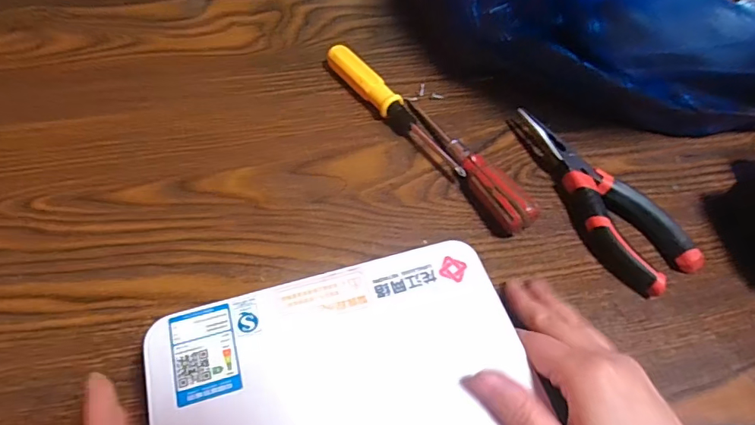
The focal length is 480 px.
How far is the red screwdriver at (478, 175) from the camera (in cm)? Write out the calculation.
Edge pixels: (407, 100), (521, 230)
Physical size parallel to the image plane ≈ 12.4 cm
Apparent size = √((521 − 407)² + (230 − 100)²) = 173 px
Distance = focal length × physical size / apparent size = 480 × 12.4 / 173 = 34.4 cm
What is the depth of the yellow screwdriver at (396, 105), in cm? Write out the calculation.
Edge pixels: (329, 48), (465, 176)
Physical size parallel to the image plane ≈ 14.3 cm
Apparent size = √((465 − 329)² + (176 − 48)²) = 187 px
Distance = focal length × physical size / apparent size = 480 × 14.3 / 187 = 36.7 cm
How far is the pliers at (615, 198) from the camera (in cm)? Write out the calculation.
Edge pixels: (517, 109), (682, 272)
Physical size parallel to the image plane ≈ 16.4 cm
Apparent size = √((682 − 517)² + (272 − 109)²) = 232 px
Distance = focal length × physical size / apparent size = 480 × 16.4 / 232 = 33.9 cm
